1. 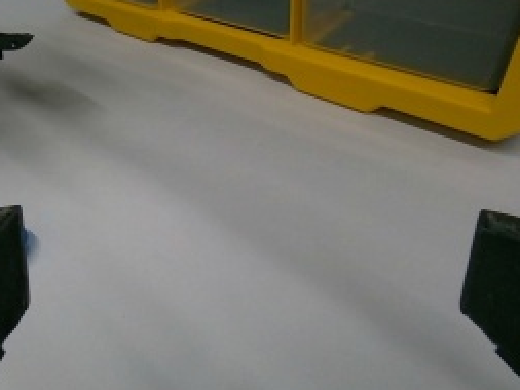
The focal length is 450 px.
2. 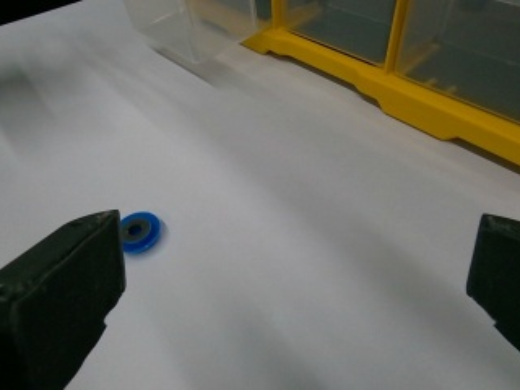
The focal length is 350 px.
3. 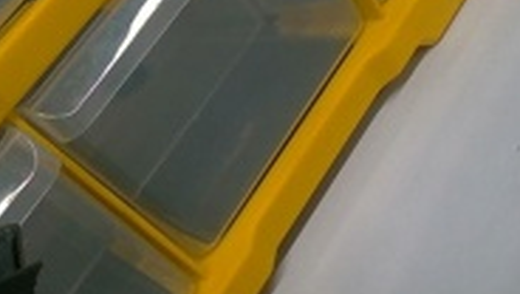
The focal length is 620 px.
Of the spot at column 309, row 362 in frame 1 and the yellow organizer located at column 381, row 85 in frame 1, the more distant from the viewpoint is the yellow organizer located at column 381, row 85 in frame 1.
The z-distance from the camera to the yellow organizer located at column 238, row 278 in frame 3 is 8.0in.
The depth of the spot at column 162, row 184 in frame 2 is 9.5in.
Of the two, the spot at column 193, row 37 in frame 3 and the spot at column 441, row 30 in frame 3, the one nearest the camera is the spot at column 193, row 37 in frame 3.
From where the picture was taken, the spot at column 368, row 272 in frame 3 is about 7.9in away.
